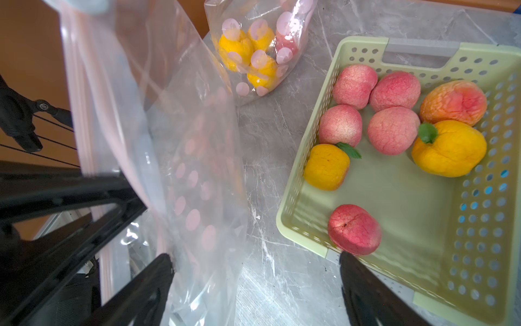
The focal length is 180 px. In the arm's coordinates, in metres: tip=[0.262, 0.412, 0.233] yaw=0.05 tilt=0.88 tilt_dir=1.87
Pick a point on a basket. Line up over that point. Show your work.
Basket: pixel (447, 250)
Spot straight below the gripper: (294, 247)
Error right in the image ~ 0.190 m
Error up in the image ~ -0.002 m
Image right, in the arm's axes = (cos(yaw), sin(yaw)) = (cos(0.05), sin(0.05)) = (0.999, 0.050)
Image up, in the arm's axes = (-sin(yaw), cos(yaw)) = (-0.050, 0.999)
Move = error right * image right + error up * image up = 0.190 * (0.999, 0.050) + (-0.002) * (-0.050, 0.999) = (0.190, 0.008) m
Goal = tip + move = (0.262, 0.412) + (0.190, 0.008) = (0.452, 0.420) m
Length of the move = sqrt(0.190**2 + 0.008**2) = 0.190 m
Already lined up (within 0.02 m)? 0.190 >= 0.02, so no
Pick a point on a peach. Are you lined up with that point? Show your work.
Peach: pixel (456, 101)
Spot straight below the gripper: (294, 247)
Error right in the image ~ 0.219 m
Error up in the image ~ 0.162 m
Image right, in the arm's axes = (cos(yaw), sin(yaw)) = (cos(0.05), sin(0.05)) = (0.999, 0.050)
Image up, in the arm's axes = (-sin(yaw), cos(yaw)) = (-0.050, 0.999)
Move = error right * image right + error up * image up = 0.219 * (0.999, 0.050) + 0.162 * (-0.050, 0.999) = (0.211, 0.173) m
Goal = tip + move = (0.262, 0.412) + (0.211, 0.173) = (0.473, 0.585) m
Length of the move = sqrt(0.211**2 + 0.173**2) = 0.273 m
Lined up (within 0.02 m)? 0.273 >= 0.02, so no
